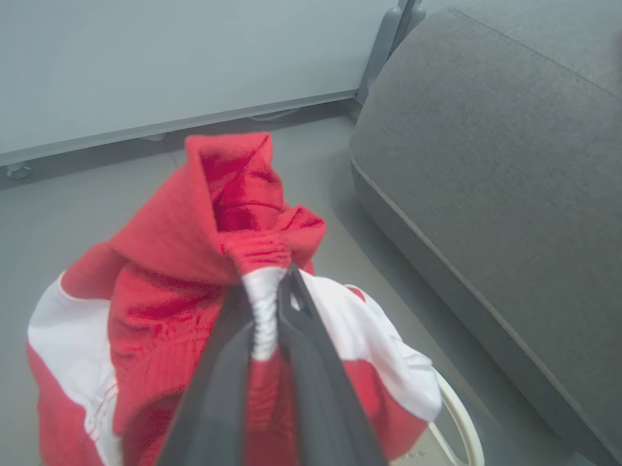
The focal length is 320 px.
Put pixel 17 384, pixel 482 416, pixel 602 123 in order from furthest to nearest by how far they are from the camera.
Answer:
1. pixel 482 416
2. pixel 17 384
3. pixel 602 123

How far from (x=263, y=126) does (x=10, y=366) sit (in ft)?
2.01

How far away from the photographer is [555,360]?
329 mm

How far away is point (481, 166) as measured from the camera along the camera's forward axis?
1.120 feet

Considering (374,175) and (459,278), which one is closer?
(459,278)

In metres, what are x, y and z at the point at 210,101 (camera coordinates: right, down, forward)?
(-0.181, -0.237, 0.558)

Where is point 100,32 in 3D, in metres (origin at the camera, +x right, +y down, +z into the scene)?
(-0.275, -0.266, 0.384)

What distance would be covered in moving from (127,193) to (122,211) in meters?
0.04

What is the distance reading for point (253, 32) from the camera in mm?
511

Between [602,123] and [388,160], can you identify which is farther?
[388,160]

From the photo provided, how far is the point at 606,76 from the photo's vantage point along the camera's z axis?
0.28 metres

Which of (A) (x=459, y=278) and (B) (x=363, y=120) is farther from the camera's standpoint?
(B) (x=363, y=120)

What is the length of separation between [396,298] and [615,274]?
0.897ft

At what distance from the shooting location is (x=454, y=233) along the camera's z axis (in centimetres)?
38.5

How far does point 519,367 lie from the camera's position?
373mm

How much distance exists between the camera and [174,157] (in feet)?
1.95

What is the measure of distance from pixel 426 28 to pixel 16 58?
50.1 cm

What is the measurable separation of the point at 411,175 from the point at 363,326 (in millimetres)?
352

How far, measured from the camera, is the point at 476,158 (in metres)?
0.34

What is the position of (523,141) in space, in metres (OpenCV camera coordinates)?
(0.193, -0.084, 0.308)

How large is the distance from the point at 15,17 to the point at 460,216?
564 mm

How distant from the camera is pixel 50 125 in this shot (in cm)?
42.6

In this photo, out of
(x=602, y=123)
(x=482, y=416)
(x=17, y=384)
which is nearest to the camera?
(x=602, y=123)
